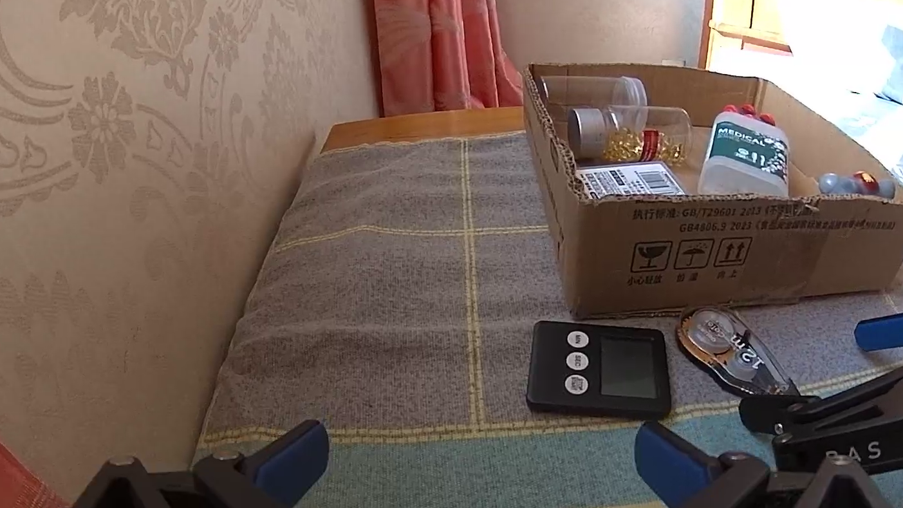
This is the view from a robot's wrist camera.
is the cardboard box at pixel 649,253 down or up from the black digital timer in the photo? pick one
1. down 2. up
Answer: 2
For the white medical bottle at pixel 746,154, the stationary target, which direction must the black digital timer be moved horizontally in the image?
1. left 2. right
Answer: 2
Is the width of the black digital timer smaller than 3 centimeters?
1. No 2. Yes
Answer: 1
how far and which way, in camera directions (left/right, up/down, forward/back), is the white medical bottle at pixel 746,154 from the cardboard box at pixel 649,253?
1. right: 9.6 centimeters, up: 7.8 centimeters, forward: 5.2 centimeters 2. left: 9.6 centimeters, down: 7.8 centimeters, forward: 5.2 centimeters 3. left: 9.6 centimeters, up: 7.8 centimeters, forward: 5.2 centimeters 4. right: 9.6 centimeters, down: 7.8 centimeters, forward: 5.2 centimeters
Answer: 1
